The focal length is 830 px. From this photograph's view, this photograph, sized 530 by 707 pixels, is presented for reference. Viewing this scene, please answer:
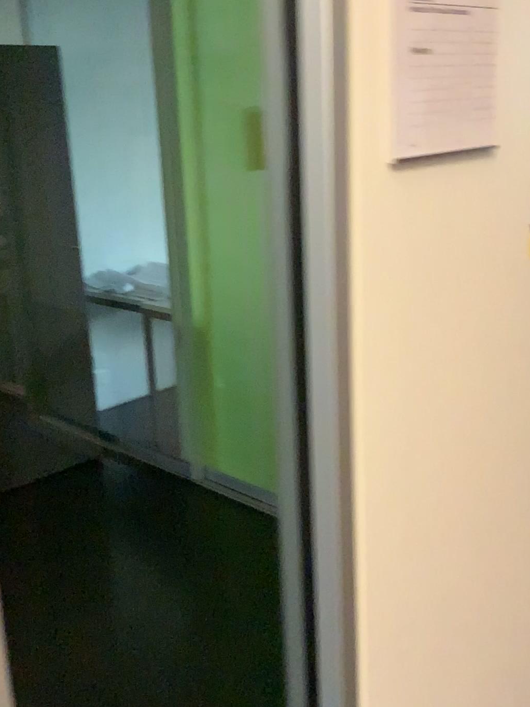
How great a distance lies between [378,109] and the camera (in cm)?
85

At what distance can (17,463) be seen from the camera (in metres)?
3.69

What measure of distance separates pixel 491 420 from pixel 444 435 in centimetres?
12

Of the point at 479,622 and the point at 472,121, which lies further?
the point at 479,622

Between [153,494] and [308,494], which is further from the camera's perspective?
[153,494]

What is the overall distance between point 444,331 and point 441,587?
1.15 feet

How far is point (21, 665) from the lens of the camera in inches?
97.0

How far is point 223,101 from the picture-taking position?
314cm

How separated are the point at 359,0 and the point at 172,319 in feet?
9.13

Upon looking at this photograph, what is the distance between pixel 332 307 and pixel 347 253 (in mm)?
58

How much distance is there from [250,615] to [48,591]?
71 centimetres

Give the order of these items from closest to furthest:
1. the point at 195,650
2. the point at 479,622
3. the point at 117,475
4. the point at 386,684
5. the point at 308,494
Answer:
the point at 308,494
the point at 386,684
the point at 479,622
the point at 195,650
the point at 117,475

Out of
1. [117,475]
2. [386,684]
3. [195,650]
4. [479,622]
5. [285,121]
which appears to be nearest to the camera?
[285,121]

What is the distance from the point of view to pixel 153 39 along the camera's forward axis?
10.8 ft

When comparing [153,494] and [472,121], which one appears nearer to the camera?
[472,121]

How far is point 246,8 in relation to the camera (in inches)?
115

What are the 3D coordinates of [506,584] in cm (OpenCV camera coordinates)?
(36, 34, 126)

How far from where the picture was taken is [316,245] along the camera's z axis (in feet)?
2.78

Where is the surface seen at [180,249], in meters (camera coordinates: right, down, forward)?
(-0.35, -0.43, 3.42)

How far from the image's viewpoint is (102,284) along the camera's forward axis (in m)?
4.42

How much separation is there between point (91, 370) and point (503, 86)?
145 inches

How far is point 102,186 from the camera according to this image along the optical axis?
14.5 ft

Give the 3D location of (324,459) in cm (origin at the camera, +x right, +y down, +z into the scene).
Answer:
(6, 12, 92)
